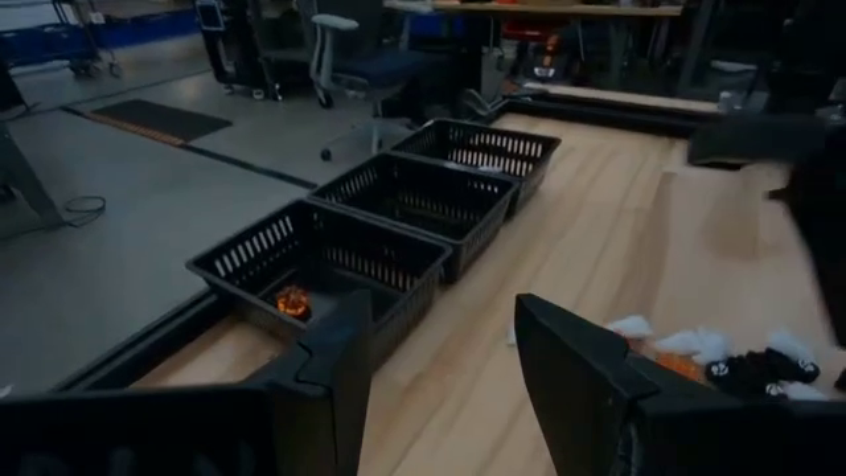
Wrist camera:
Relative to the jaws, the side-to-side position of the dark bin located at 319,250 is ten centimetres to the left.
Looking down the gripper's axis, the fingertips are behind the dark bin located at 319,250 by twenty-five centimetres.
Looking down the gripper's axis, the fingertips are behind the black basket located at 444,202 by thirty-one centimetres.
